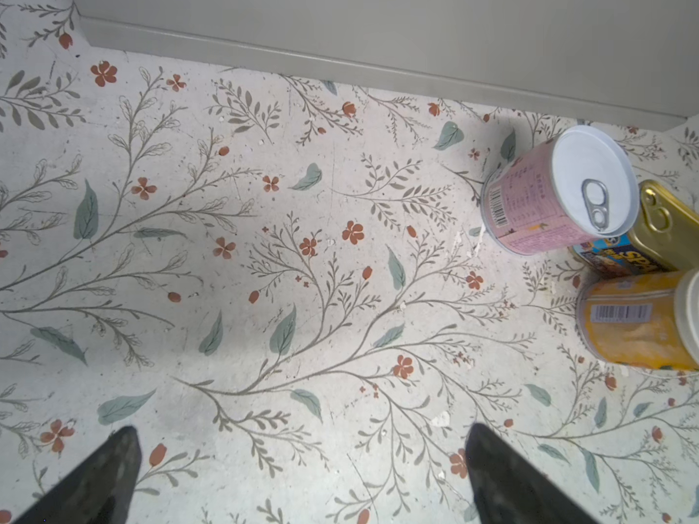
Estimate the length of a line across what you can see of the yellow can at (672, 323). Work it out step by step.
True size ≈ 6.3 cm
Edge pixels: (668, 369), (678, 271)
Size in the image = √((678 − 668)² + (369 − 271)²) = 99 px
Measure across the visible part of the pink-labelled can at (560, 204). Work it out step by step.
True size ≈ 6.9 cm
Edge pixels: (547, 142), (569, 245)
Size in the image = √((569 − 547)² + (245 − 142)²) = 105 px
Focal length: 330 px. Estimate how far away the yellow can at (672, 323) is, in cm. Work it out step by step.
Depth = focal length × true size ÷ size in the image = 330 × 6.3 ÷ 99 = 21.0 cm
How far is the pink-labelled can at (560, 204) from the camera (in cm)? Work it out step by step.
Depth = focal length × true size ÷ size in the image = 330 × 6.9 ÷ 105 = 21.7 cm
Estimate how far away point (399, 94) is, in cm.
27.3
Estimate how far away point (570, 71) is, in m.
0.254
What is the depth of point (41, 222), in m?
0.197
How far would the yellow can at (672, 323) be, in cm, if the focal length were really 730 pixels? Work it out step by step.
Depth = focal length × true size ÷ size in the image = 730 × 6.3 ÷ 99 = 46.5 cm
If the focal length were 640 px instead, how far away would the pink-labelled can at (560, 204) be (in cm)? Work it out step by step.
Depth = focal length × true size ÷ size in the image = 640 × 6.9 ÷ 105 = 42.1 cm
